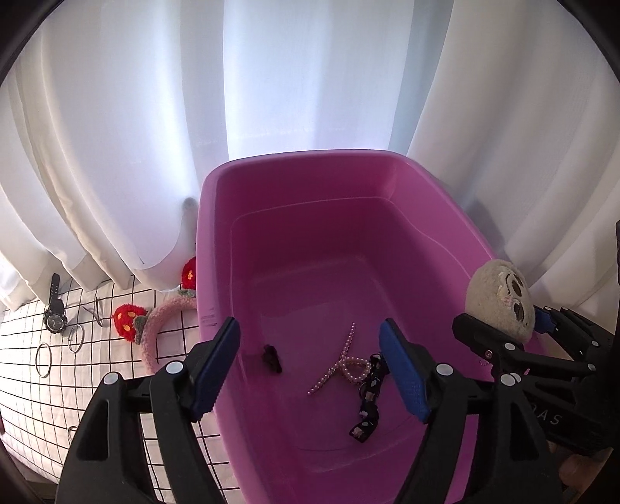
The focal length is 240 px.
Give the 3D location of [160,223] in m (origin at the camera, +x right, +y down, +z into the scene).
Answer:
(-0.193, -0.047, 0.258)

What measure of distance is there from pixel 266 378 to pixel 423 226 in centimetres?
26.7

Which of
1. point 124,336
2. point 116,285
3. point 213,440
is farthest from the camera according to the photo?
point 116,285

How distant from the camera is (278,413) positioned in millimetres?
240

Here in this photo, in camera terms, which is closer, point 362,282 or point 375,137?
point 375,137

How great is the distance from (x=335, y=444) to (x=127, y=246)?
1.174ft

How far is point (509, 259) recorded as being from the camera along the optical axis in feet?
0.66

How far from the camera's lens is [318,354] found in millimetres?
298

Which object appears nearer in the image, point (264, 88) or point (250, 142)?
point (264, 88)

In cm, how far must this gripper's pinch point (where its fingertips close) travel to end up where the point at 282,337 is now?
19.4

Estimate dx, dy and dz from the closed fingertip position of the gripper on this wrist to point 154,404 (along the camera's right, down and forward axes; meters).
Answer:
(-0.049, 0.010, -0.079)

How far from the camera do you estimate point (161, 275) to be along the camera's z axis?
0.983 ft

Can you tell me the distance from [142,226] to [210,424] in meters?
0.26

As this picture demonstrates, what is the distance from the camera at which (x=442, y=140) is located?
0.731 ft

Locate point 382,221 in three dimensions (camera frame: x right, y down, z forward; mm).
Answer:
(103, -56, 331)

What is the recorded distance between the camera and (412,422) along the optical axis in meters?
0.25

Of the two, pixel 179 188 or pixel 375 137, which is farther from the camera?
pixel 179 188

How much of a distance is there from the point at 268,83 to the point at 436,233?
0.26m

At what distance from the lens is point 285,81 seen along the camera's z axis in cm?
21.6

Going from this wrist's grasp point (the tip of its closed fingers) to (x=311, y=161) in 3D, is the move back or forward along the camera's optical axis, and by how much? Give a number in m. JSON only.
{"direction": "forward", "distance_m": 0.118}

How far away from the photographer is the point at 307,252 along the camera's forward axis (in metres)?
0.36

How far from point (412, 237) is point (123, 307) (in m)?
0.42

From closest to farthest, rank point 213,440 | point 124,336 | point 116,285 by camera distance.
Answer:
1. point 213,440
2. point 124,336
3. point 116,285

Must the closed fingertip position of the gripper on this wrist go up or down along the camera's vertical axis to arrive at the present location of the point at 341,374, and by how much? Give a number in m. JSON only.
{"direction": "down", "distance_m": 0.114}

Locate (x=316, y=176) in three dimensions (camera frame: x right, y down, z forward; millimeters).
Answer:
(6, -97, 265)

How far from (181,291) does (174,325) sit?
0.06m

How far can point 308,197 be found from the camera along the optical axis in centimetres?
28.3
